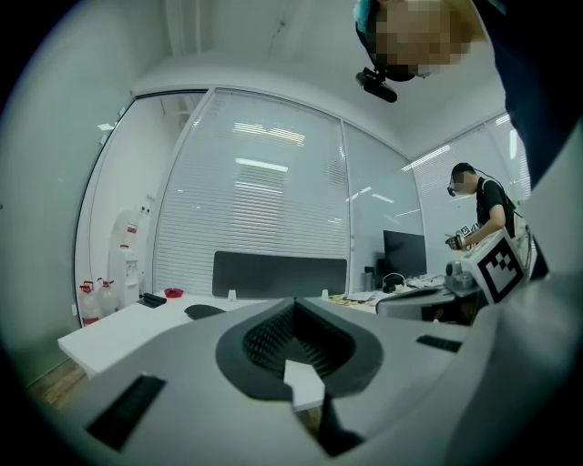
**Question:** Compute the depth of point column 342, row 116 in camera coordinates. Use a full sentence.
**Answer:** The z-distance from the camera to point column 342, row 116 is 115.8 cm.

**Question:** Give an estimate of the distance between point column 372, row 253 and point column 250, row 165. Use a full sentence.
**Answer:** The direct distance between point column 372, row 253 and point column 250, row 165 works out to 110.6 cm.

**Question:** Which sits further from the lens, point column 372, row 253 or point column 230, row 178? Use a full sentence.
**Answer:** Comparing point column 230, row 178 with point column 372, row 253, the object at greater depth is point column 372, row 253.

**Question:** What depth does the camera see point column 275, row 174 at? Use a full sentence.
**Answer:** The depth at point column 275, row 174 is 84.8 cm.

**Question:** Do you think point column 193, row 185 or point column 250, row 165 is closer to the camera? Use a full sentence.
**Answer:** Comparing how far point column 193, row 185 and point column 250, row 165 are from the camera, the nearer is point column 193, row 185.

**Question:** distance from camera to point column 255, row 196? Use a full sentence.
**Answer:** The camera is separated from point column 255, row 196 by 79.0 cm.

